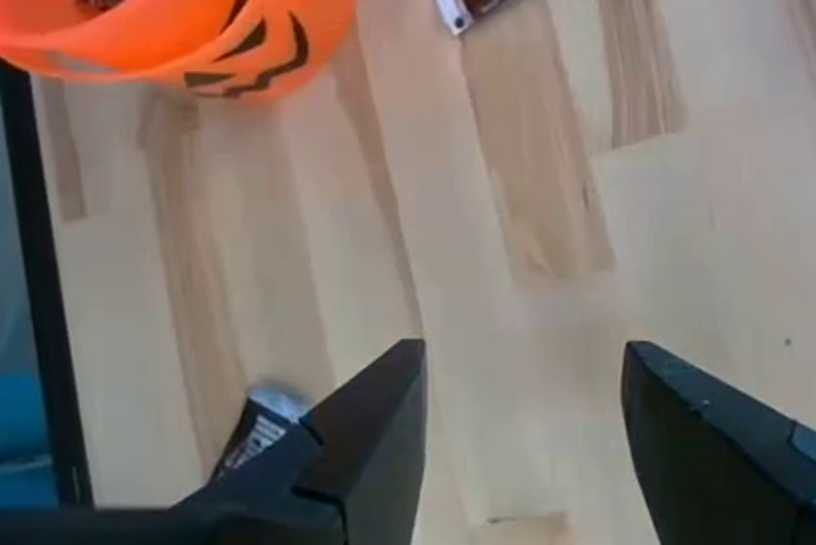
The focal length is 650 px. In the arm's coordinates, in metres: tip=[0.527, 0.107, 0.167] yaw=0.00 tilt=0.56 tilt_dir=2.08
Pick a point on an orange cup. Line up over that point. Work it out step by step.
Orange cup: at (234, 24)
Going straight down, the gripper lands at: (623, 359)
Offset right in the image ≈ -0.120 m
Offset up in the image ≈ 0.115 m
Image right, in the arm's axes = (cos(yaw), sin(yaw)) = (cos(0.00), sin(0.00)) = (1.000, 0.000)
Image up, in the arm's axes = (-sin(yaw), cos(yaw)) = (0.000, 1.000)
Move = offset right * image right + offset up * image up = -0.120 * (1.000, 0.000) + 0.115 * (0.000, 1.000) = (-0.120, 0.115) m
New position = tip + move = (0.527, 0.107) + (-0.120, 0.115) = (0.407, 0.222) m
Length of the move = sqrt((-0.120)^2 + 0.115^2) = 0.166 m
Lined up already (within 0.02 m)? 0.166 >= 0.02, so no
